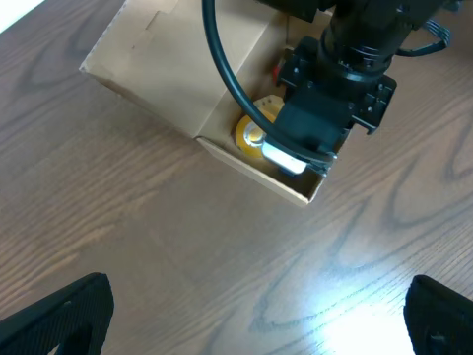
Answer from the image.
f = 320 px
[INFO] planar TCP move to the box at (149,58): 12.1 cm to the left and 3.4 cm up
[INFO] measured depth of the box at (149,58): 36.2 cm
